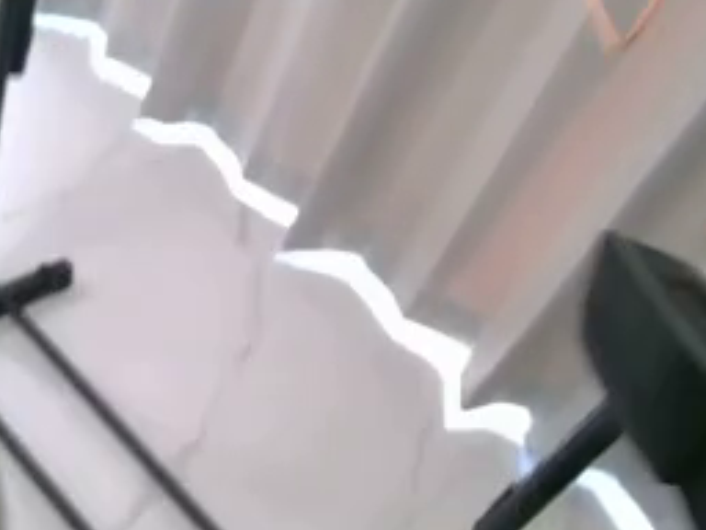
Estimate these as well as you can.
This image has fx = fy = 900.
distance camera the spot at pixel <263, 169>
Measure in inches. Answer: roughly 66.2 inches
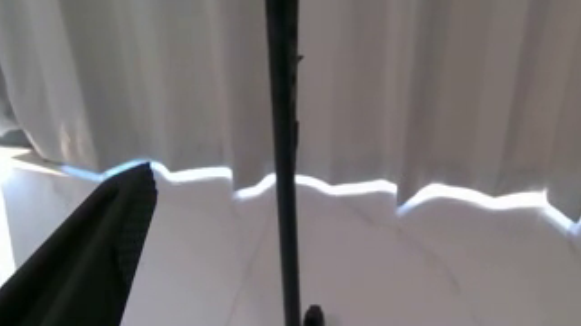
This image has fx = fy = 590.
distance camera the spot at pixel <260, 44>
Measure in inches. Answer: roughly 53.3 inches
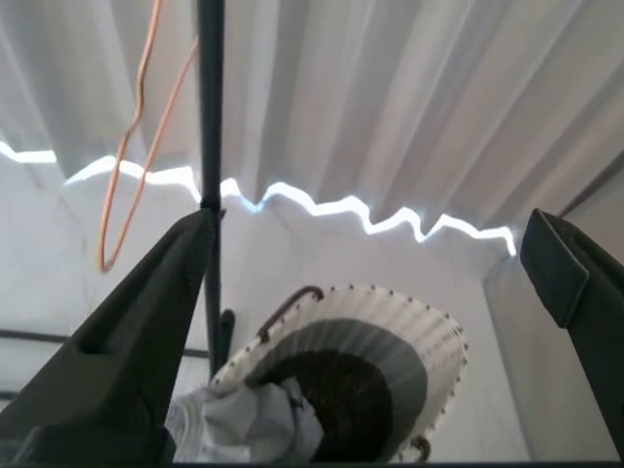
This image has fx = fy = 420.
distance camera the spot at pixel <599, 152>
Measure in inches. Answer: roughly 45.7 inches
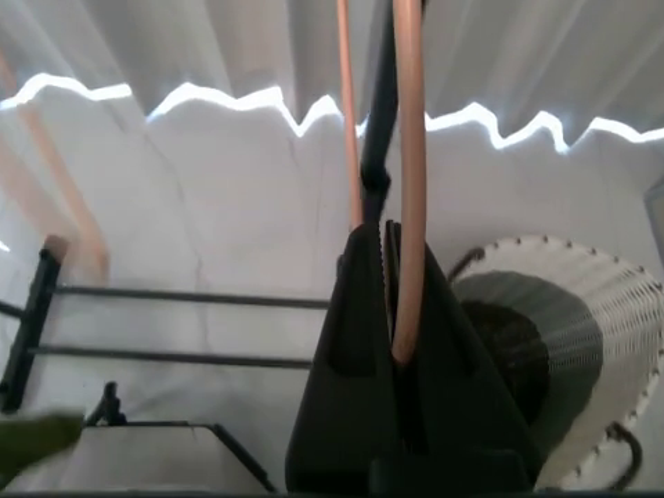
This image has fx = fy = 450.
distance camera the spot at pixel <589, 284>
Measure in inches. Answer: roughly 29.4 inches
